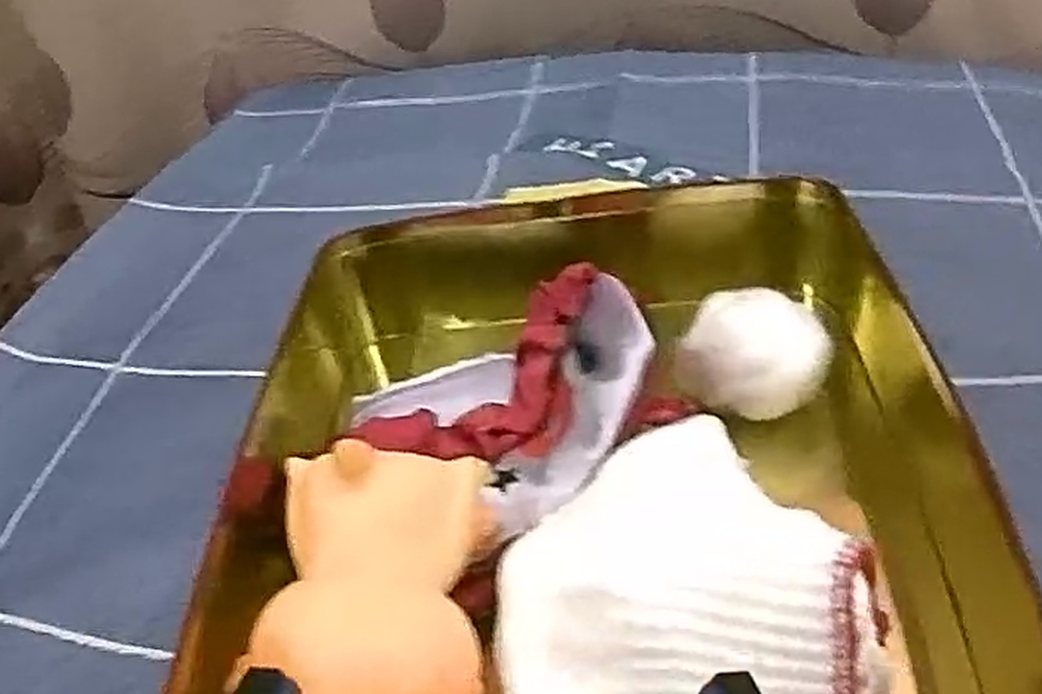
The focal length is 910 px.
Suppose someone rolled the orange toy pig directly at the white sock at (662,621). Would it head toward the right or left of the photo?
right

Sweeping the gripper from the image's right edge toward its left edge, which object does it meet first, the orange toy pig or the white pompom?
the white pompom

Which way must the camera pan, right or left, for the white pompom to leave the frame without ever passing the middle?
left

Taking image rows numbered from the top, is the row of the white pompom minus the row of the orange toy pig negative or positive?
negative

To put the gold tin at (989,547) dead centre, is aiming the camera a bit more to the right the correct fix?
yes

